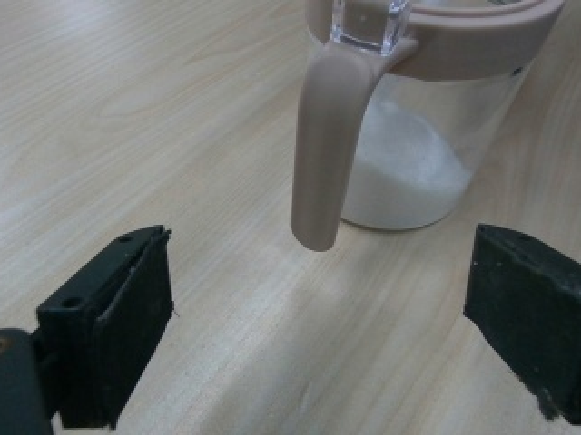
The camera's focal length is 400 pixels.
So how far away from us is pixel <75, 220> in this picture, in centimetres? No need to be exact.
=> 18 cm
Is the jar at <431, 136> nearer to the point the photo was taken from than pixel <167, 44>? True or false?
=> true
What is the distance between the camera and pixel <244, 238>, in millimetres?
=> 177 mm
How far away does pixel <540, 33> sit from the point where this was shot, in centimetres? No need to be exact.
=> 11 cm
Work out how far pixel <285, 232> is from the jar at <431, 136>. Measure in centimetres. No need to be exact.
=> 7 cm
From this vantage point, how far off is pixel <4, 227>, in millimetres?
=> 177 mm
